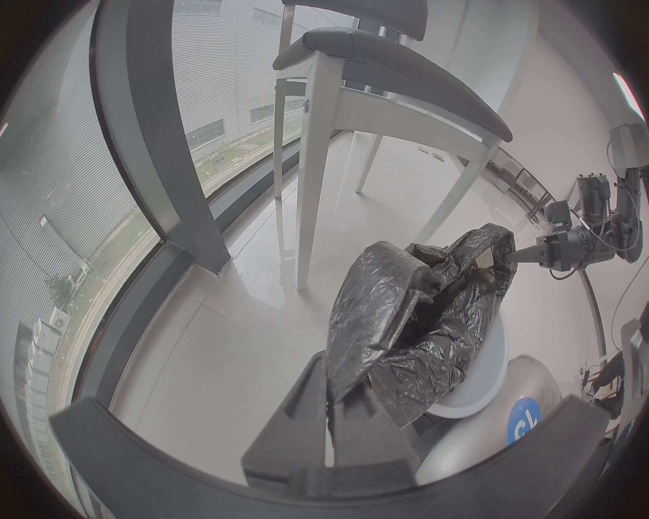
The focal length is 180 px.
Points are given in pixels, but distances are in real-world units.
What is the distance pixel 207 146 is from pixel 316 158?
0.411m

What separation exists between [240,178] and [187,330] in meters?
0.494

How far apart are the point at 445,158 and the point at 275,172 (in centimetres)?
184.3

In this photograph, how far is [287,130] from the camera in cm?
65.1

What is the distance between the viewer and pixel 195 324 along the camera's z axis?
341mm

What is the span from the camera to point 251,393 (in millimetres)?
291

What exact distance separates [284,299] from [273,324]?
0.217 ft

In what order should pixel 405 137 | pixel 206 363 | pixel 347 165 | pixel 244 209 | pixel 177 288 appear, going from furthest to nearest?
pixel 347 165 → pixel 244 209 → pixel 177 288 → pixel 206 363 → pixel 405 137

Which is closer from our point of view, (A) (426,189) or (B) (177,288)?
(B) (177,288)

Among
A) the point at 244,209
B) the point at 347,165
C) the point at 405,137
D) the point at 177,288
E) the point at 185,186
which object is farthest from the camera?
the point at 347,165

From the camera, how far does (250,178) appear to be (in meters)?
0.540

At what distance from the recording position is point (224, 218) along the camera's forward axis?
1.521 ft

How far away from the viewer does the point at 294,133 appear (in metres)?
0.704

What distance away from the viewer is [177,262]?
0.357m

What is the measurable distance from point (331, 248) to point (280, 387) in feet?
1.240

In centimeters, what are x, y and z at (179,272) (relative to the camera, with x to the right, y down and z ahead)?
(-37.6, 3.2, 37.3)

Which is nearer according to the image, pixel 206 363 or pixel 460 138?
pixel 460 138

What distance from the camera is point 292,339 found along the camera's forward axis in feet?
1.206

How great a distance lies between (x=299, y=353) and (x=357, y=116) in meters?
0.422

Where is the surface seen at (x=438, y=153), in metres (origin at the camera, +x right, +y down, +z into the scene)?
(1.223, -1.141, 1.479)

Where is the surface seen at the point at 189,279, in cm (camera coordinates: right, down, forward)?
(-35.8, 5.2, 39.2)

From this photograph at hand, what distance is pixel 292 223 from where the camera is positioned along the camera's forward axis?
53.6 cm

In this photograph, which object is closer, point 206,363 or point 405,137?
point 405,137
